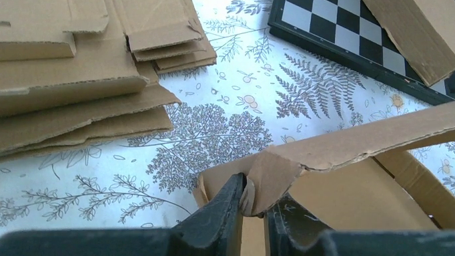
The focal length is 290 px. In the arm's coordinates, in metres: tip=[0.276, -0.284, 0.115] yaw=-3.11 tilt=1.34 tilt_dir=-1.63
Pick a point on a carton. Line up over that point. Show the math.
Carton: pixel (433, 32)
Spot straight below the gripper: (256, 181)
Error right in the image ≈ 0.241 m
Error up in the image ≈ 0.228 m
Image right, in the arm's axes = (cos(yaw), sin(yaw)) = (cos(-3.11), sin(-3.11)) = (-1.000, -0.032)
Image up, in the arm's axes = (-sin(yaw), cos(yaw)) = (0.032, -1.000)
Move = error right * image right + error up * image up = 0.241 * (-1.000, -0.032) + 0.228 * (0.032, -1.000) = (-0.234, -0.236) m
Target = tip + move = (0.276, -0.284) + (-0.234, -0.236) = (0.042, -0.520) m
Length of the move = sqrt((-0.234)^2 + (-0.236)^2) = 0.332 m
Lined up before moving (within 0.02 m)? 0.332 >= 0.02, so no
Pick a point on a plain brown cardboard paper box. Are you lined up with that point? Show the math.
Plain brown cardboard paper box: pixel (329, 158)
Spot straight below the gripper: (256, 181)
Error right in the image ≈ 0.008 m
Error up in the image ≈ -0.007 m, ignoring height (the point only appears above the landing spot because of the viewpoint)
Image right, in the arm's axes = (cos(yaw), sin(yaw)) = (cos(-3.11), sin(-3.11)) = (-1.000, -0.032)
Image up, in the arm's axes = (-sin(yaw), cos(yaw)) = (0.032, -1.000)
Move = error right * image right + error up * image up = 0.008 * (-1.000, -0.032) + (-0.007) * (0.032, -1.000) = (-0.008, 0.007) m
Target = tip + move = (0.276, -0.284) + (-0.008, 0.007) = (0.268, -0.277) m
Length of the move = sqrt((-0.008)^2 + 0.007^2) = 0.011 m
Lined up (within 0.02 m)? 0.011 < 0.02, so yes
